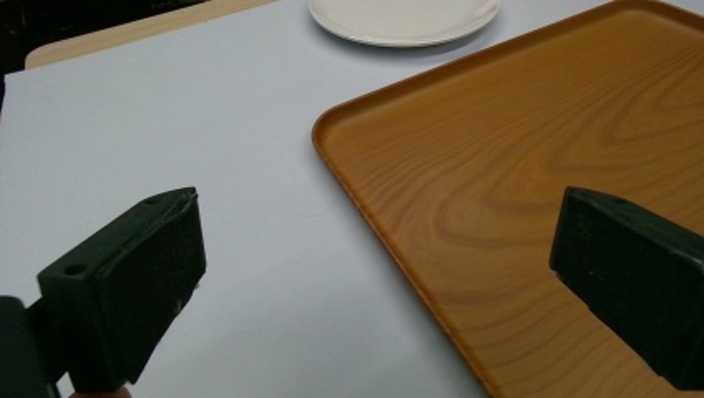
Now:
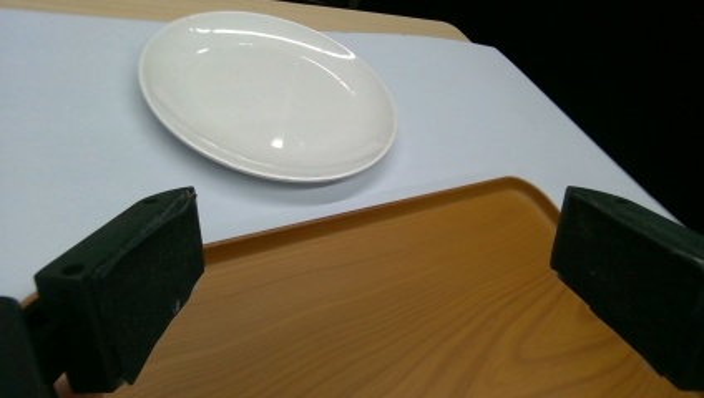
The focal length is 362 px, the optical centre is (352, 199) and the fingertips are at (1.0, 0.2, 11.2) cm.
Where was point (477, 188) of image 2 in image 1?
[589, 15]
